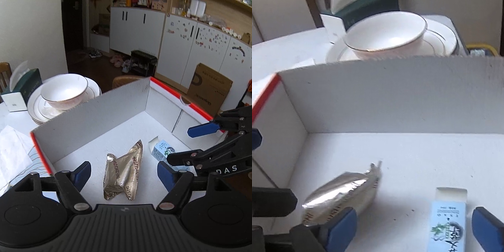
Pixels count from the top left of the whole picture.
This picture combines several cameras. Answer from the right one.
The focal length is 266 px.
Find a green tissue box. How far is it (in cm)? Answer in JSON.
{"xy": [364, 3], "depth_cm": 46.2}
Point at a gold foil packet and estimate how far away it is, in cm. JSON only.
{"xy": [342, 191], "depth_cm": 21.9}
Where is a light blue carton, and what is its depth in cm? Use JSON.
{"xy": [447, 237], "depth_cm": 21.0}
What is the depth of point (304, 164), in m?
0.32
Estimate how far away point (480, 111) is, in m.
0.29
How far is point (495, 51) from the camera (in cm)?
128.7
